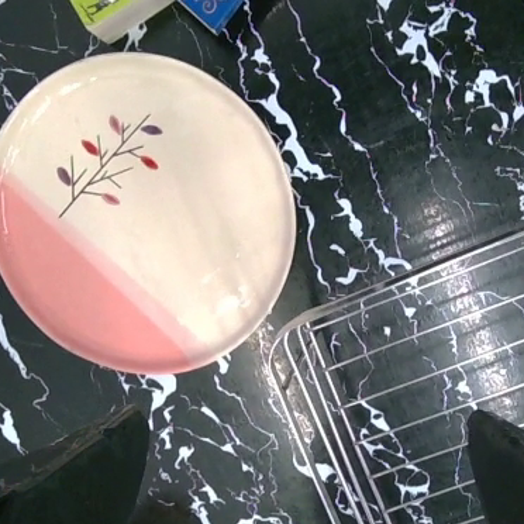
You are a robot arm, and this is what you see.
teleop here, will the pink-and-cream plate fit between the pads at 50cm open?
yes
What's the distance from my viewpoint to the pink-and-cream plate?
36.7cm
